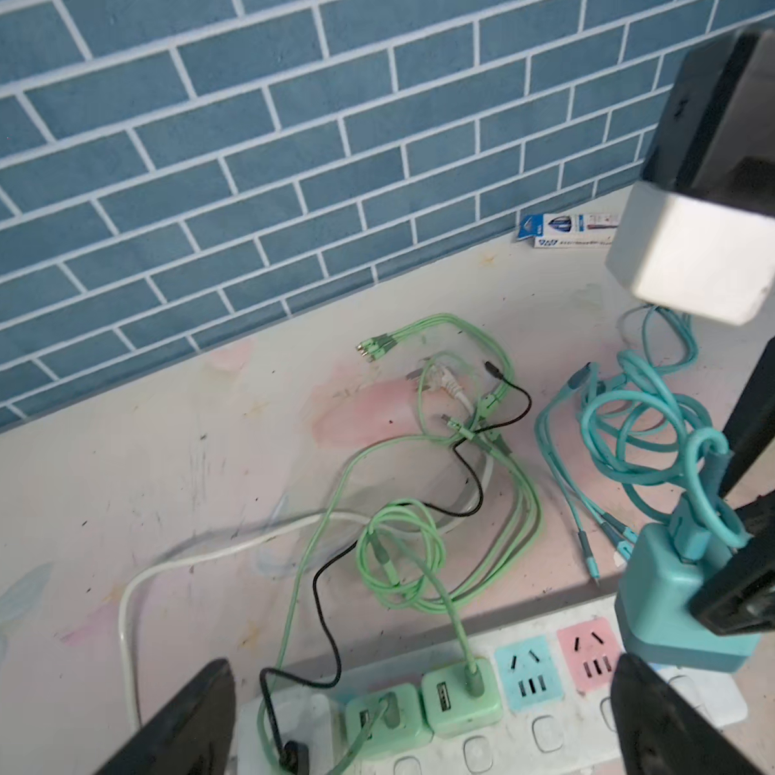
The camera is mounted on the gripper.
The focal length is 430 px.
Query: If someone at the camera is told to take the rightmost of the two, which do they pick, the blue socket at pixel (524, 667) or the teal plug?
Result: The teal plug.
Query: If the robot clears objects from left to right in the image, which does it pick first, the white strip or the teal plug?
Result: The white strip.
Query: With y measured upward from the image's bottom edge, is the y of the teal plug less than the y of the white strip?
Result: No.
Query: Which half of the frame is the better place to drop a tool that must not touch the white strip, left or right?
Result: Left.
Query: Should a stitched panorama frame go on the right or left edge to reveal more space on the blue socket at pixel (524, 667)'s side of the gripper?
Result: Right.
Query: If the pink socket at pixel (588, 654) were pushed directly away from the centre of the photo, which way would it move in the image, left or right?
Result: Right.
